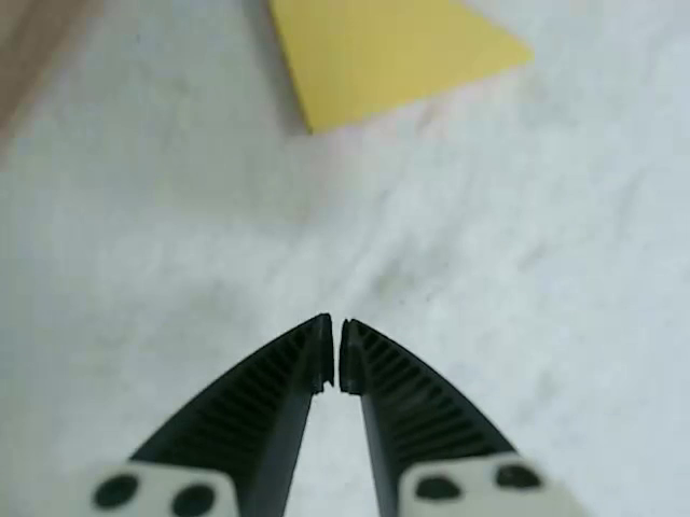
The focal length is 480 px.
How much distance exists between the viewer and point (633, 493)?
7.22 inches

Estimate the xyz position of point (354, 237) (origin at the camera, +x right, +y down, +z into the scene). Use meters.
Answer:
(-0.001, -0.007, 0.153)

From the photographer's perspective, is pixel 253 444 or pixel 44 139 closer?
pixel 253 444

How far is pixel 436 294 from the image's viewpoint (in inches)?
6.27

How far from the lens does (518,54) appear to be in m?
0.144

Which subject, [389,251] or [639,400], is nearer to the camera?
[389,251]

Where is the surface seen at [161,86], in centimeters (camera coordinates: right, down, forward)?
(-5.5, -4.9, 13.8)

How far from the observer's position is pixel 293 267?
6.02 inches

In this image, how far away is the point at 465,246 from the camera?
15.6 cm

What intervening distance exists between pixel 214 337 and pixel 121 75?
0.081 m

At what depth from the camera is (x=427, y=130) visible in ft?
0.483

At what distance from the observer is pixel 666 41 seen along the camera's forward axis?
14.8 centimetres

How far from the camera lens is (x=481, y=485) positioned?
7.3cm

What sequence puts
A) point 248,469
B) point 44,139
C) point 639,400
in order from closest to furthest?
point 248,469 < point 44,139 < point 639,400

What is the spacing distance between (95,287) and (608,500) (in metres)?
0.196

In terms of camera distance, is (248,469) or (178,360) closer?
(248,469)

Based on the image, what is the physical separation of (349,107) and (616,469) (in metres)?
0.161

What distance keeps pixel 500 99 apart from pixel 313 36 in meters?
0.058

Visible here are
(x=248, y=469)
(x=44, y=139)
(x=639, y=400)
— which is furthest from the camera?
(x=639, y=400)

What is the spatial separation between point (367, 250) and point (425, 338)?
1.43 inches

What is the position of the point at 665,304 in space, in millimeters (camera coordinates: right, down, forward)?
(106, 16, 168)

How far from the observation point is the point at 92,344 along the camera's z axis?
152mm

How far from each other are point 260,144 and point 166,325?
0.064 metres
